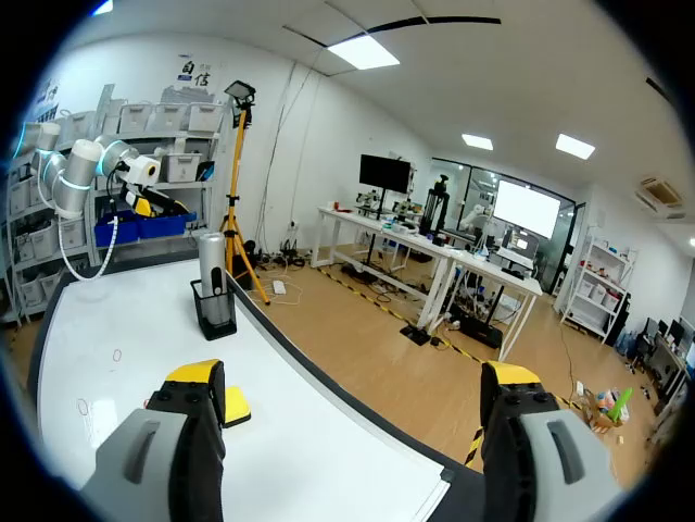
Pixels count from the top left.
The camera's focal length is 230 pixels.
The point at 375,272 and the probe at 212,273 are 228 centimeters apart.
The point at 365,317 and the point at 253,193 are 187 centimeters apart.
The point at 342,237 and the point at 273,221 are 145 centimeters apart.
